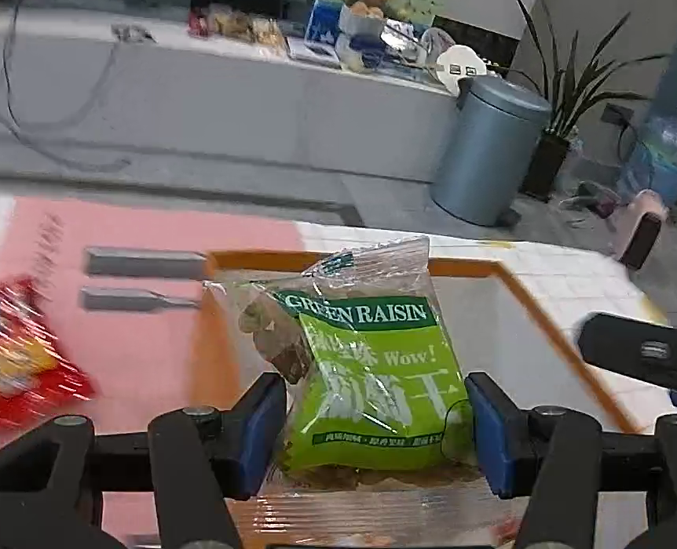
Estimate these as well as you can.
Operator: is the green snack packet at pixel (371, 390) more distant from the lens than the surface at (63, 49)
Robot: No.
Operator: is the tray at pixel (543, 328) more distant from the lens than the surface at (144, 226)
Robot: No.
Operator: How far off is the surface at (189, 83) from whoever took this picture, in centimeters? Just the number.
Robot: 144.6
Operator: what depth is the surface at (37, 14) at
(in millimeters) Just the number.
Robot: 1363
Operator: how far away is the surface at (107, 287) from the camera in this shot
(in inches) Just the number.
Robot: 17.7
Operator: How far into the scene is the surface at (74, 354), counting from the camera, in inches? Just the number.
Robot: 15.2
